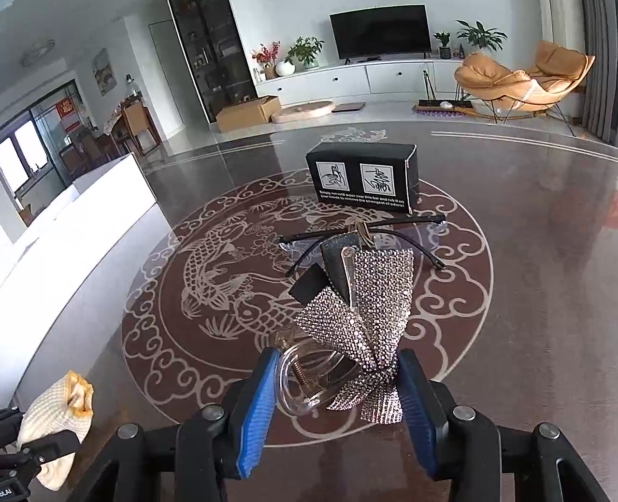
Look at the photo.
Which one's nearer, the dark table located at column 549, row 285 or the white container located at column 104, row 218?
Answer: dark table
Is the rhinestone bow hair clip located at column 355, row 334 at a shallower depth than the black box located at column 363, row 179? Answer yes or no.
Answer: Yes
What's the z-distance of the surface at column 297, row 461 from the camera in centimeters? Number only.
Answer: 13.1
How far does the camera sit from the surface at column 118, row 269 in centimeters? Number only.
Answer: 34.5
Please tell me the depth of the surface at column 300, row 225 as seen from the camera. (in centimeters) Number only.
Answer: 29.6
